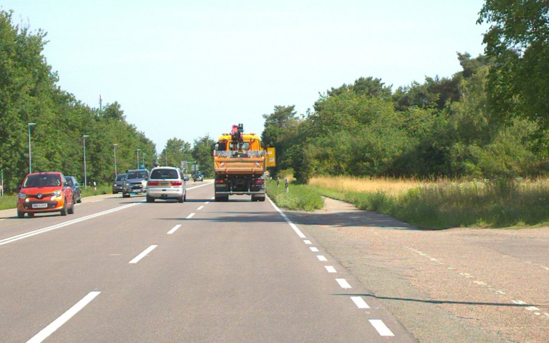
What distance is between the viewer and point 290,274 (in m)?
22.1

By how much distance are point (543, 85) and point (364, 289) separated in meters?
25.2

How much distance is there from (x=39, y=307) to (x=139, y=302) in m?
1.28

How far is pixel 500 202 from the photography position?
5147 centimetres

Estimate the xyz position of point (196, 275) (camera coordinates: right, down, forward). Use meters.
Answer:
(-1.09, 1.45, 22.07)

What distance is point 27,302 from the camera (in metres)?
17.7

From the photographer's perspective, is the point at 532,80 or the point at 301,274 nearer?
the point at 301,274

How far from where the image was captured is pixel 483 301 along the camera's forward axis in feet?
61.4

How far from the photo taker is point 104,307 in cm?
1719

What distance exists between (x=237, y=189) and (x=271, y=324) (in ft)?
199

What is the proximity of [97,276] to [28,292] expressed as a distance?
2702mm

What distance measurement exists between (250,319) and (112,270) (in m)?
7.53

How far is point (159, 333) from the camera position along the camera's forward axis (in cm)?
1443

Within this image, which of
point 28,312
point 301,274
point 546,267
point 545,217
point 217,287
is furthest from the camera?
point 545,217

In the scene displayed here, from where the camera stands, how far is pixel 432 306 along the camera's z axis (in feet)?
58.6

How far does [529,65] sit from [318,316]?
33.5m

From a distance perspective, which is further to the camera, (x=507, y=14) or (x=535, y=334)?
(x=507, y=14)

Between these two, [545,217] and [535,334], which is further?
[545,217]

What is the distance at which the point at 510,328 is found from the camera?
15.6 meters

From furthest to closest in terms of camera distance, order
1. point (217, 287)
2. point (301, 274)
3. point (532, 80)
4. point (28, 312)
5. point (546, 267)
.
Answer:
point (532, 80)
point (546, 267)
point (301, 274)
point (217, 287)
point (28, 312)

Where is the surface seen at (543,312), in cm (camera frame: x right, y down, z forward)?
(299, 156, 1744)

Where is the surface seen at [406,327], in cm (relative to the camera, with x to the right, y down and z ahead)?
(126, 147, 1491)

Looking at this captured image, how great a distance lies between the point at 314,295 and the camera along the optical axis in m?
18.6
